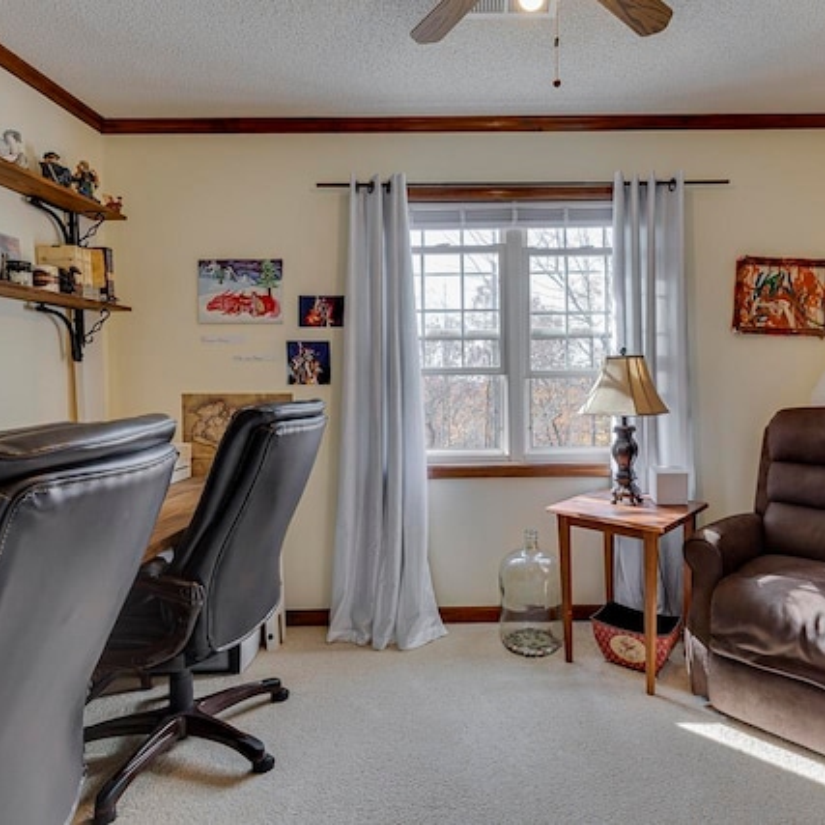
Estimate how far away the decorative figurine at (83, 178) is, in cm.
254.1
